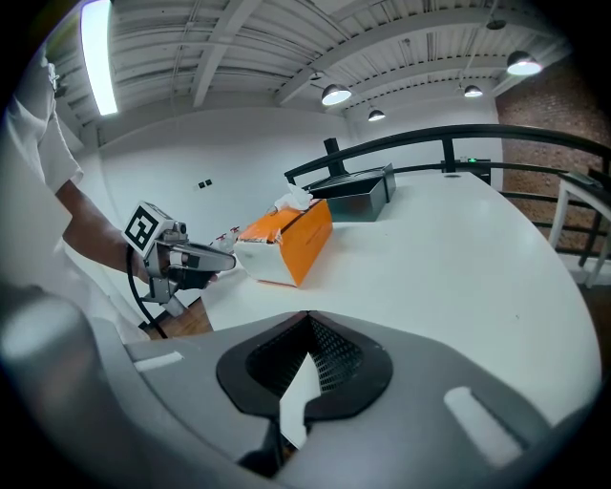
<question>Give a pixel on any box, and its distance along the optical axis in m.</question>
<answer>(x=359, y=196), 0.26 metres</answer>
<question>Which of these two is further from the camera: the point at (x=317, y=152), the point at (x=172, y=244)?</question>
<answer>The point at (x=317, y=152) is further.</answer>
